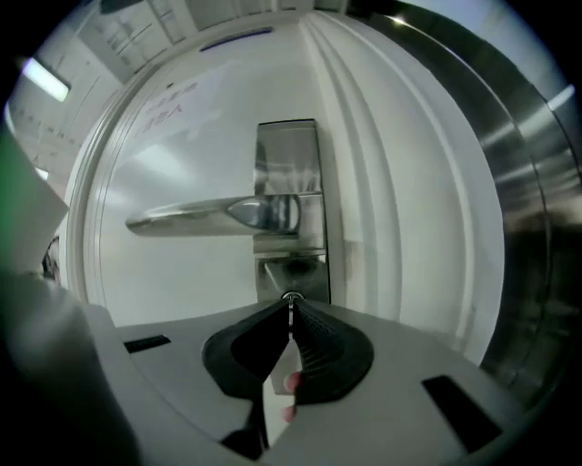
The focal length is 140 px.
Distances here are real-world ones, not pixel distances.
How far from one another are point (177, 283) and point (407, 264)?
0.756ft

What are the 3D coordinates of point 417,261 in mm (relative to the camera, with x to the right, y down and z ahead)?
(92, 22, 79)

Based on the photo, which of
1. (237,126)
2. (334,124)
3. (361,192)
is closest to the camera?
(361,192)

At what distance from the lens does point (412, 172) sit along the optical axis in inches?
3.27

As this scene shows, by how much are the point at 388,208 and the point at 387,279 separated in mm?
52

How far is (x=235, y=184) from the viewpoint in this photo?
5.32 inches

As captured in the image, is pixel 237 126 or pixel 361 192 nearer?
pixel 361 192

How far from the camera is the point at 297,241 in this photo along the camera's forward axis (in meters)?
0.113

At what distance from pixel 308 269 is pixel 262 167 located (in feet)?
0.350

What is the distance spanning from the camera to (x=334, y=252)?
12.0 cm

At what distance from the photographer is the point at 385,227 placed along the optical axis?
0.088m

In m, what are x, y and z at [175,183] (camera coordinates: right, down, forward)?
(-0.153, -0.064, 0.143)

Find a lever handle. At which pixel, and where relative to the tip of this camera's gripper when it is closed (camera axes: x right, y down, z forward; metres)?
(209, 217), offset (-0.035, -0.060, -0.044)

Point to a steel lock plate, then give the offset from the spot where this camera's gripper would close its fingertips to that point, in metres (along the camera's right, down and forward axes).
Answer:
(289,150), offset (0.004, -0.135, 0.020)

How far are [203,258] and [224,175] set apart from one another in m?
0.095

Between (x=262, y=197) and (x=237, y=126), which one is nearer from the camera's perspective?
(x=262, y=197)

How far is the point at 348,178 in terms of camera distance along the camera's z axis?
0.348 feet

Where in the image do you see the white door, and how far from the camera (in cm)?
(183,273), 13.2 cm

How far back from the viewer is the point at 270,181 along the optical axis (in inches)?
4.96

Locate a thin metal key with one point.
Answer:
(292,302)

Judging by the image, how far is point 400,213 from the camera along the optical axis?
0.086 meters
